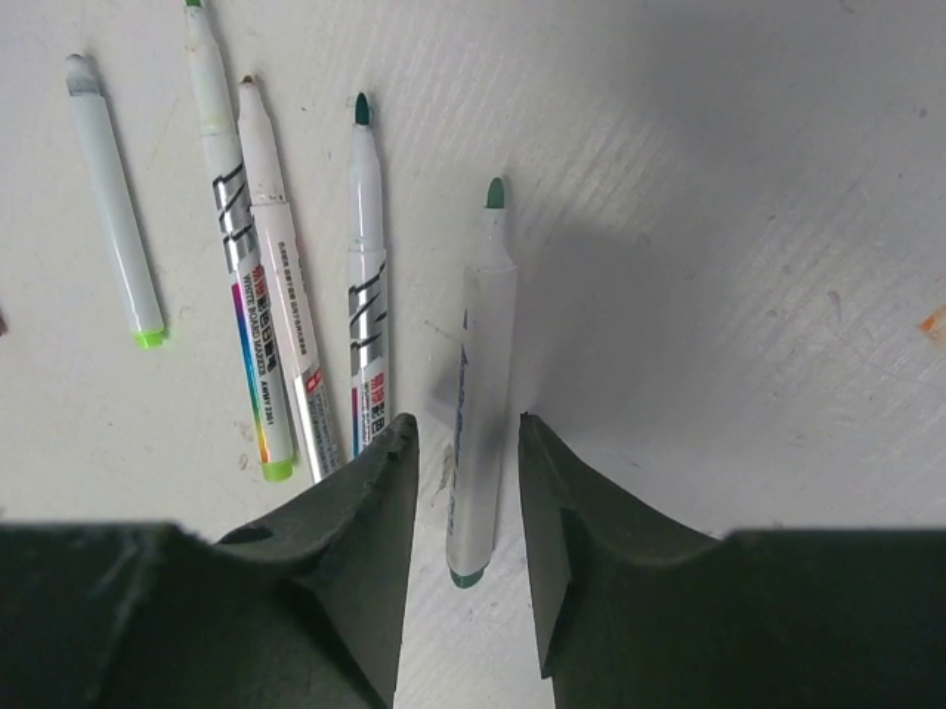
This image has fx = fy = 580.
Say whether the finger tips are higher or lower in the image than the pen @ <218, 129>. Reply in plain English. In the image, the finger tips appear lower than the pen @ <218, 129>.
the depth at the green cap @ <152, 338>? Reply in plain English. Relative to the camera, the green cap @ <152, 338> sits at a depth of 17.7 cm.
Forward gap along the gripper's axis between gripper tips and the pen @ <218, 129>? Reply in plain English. Depth-wise, along the approach, the pen @ <218, 129> lies in front of the fingers by 5.6 cm.
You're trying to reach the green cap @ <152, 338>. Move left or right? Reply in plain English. Relative to my fingers, the green cap @ <152, 338> is on my left.
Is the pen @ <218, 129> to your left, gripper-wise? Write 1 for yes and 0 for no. 1
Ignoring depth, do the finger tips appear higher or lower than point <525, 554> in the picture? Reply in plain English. The finger tips are higher in the picture.
